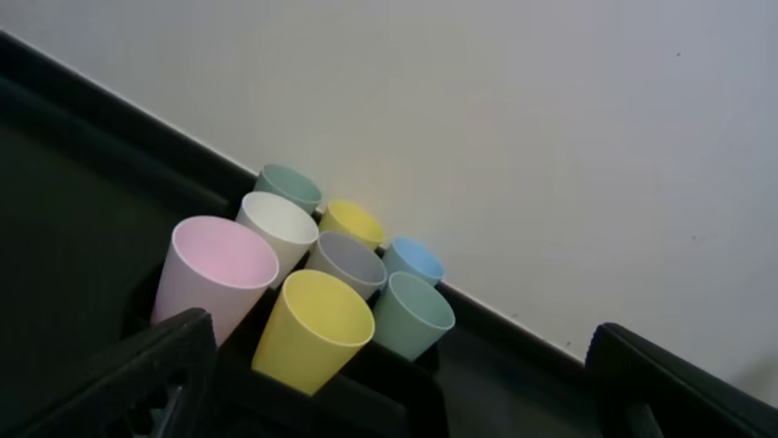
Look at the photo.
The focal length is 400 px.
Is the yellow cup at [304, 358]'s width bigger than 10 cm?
No.
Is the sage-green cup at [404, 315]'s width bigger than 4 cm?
Yes.
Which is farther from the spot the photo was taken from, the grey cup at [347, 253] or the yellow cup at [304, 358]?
The grey cup.
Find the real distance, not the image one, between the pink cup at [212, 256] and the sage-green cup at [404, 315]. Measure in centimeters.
17.0 cm.
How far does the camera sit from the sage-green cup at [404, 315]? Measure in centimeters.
35.4 cm.
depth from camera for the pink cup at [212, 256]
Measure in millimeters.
304 mm.
